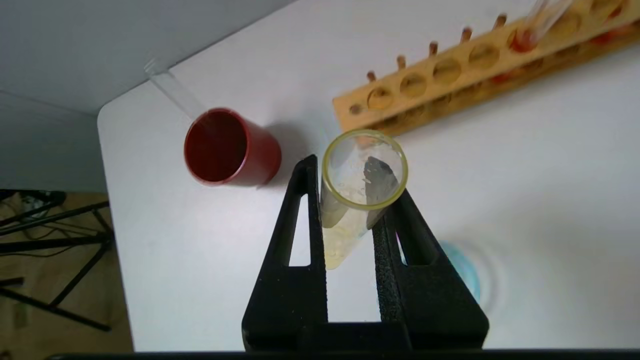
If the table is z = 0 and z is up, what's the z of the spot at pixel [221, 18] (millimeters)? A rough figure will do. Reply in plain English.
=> Its height is 37 mm.
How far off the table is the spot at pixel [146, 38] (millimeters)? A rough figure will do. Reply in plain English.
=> It's 70 mm up.
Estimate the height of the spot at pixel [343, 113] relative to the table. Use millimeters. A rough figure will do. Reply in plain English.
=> It's 88 mm up.
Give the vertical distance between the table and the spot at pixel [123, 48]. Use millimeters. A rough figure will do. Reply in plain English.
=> It's 74 mm up.
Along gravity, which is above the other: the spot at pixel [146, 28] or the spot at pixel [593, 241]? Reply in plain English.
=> The spot at pixel [146, 28] is higher.
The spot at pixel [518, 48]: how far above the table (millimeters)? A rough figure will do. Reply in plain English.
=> It's 88 mm up.
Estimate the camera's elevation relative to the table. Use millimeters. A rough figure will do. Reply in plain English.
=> It's 371 mm up.
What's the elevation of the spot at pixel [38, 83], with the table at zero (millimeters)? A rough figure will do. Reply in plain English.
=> Its height is 97 mm.
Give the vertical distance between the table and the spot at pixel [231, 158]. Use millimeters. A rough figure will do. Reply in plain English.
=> Its height is 25 mm.
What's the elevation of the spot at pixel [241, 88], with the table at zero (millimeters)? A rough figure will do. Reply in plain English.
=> Its height is 0 mm.
